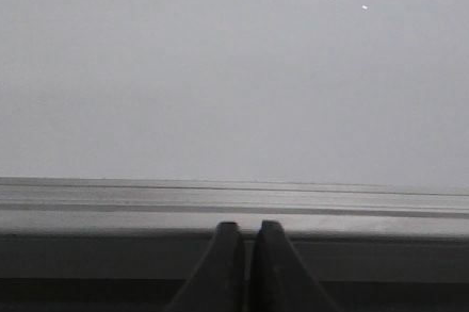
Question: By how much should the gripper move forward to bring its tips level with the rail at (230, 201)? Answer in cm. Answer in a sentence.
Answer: The rail at (230, 201) is 6.4 centimeters ahead.

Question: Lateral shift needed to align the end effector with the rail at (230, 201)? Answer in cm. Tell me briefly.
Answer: Something like 0.6 centimeters left.

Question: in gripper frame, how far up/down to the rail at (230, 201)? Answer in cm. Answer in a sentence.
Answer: Move the gripper 2.2 centimeters down.

